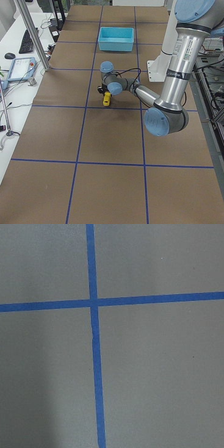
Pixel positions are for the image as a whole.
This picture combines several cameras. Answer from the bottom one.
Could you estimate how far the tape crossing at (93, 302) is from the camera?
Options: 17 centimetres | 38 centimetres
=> 38 centimetres
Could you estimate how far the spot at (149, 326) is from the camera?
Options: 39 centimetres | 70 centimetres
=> 39 centimetres
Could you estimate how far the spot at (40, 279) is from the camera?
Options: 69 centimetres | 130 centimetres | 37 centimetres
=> 37 centimetres
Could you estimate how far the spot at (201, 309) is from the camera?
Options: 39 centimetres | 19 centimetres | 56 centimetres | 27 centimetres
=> 39 centimetres
